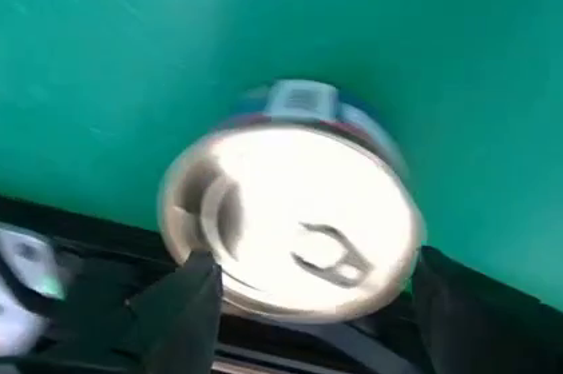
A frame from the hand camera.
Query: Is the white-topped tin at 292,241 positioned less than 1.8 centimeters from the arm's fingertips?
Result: No
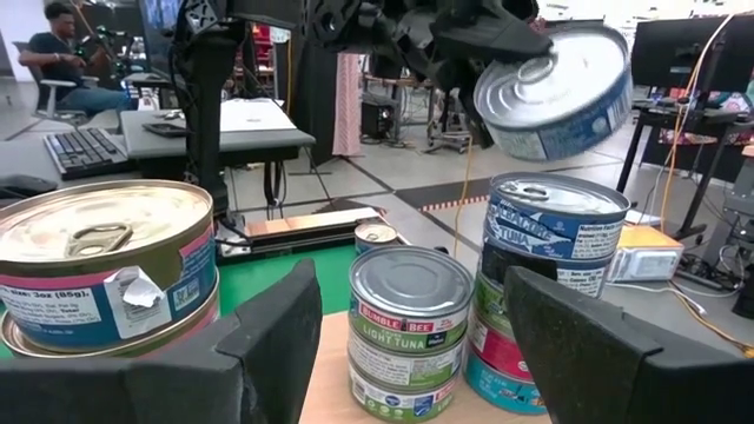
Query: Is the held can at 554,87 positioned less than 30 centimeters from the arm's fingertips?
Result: Yes
